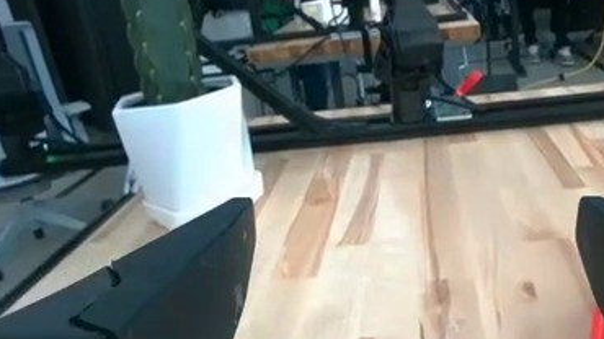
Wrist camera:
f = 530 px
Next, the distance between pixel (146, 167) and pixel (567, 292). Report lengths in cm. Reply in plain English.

About 42.2 cm, straight-line.

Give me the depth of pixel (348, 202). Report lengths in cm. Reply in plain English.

Maybe 58.8 cm.

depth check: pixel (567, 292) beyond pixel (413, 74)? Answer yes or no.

No.

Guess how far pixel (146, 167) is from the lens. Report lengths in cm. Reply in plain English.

58.3 cm, roughly.

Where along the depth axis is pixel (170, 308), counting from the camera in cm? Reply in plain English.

I'd estimate 7.6 cm.

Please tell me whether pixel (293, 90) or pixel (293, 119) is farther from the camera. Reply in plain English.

Pixel (293, 90) is the farther one.

